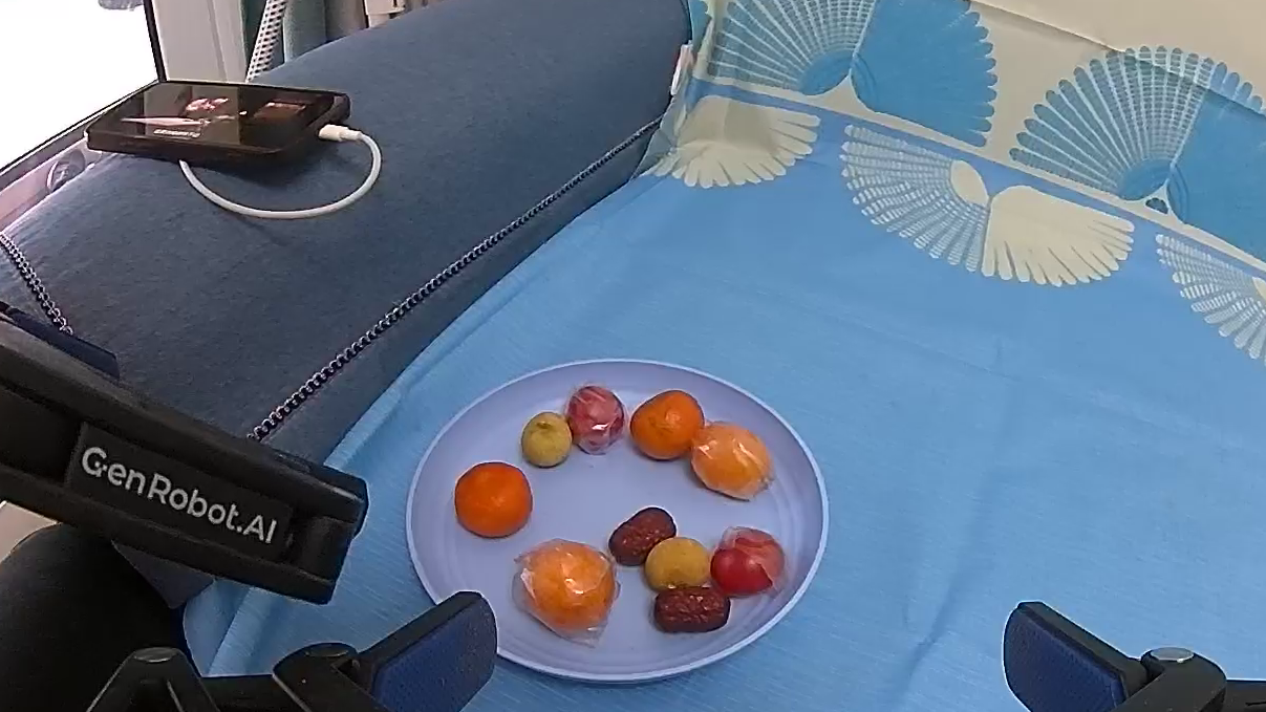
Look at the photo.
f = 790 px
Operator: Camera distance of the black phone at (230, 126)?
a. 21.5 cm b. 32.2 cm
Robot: b. 32.2 cm
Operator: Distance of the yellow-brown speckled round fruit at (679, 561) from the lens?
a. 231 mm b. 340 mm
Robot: b. 340 mm
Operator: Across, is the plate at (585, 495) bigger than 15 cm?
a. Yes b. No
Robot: a. Yes
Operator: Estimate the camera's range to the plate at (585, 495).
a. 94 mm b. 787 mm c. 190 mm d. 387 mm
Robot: d. 387 mm
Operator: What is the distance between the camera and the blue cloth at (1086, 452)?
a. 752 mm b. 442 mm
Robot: b. 442 mm
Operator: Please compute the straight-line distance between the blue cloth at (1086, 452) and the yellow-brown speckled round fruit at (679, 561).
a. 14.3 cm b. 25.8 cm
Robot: b. 25.8 cm
